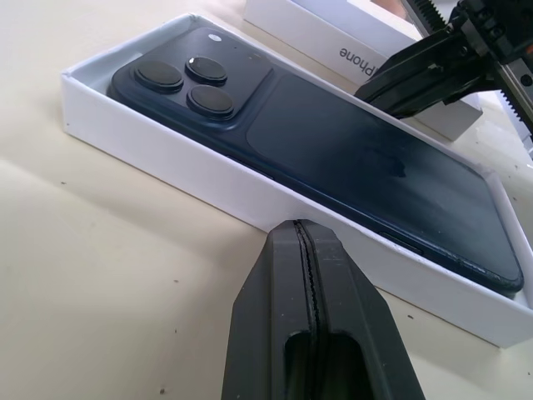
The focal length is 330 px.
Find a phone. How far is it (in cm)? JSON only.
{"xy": [211, 87], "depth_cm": 10.9}
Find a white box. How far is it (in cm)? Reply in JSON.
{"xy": [97, 120], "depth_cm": 9.8}
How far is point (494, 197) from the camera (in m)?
0.151
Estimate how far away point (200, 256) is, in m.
0.095
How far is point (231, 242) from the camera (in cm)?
10.2
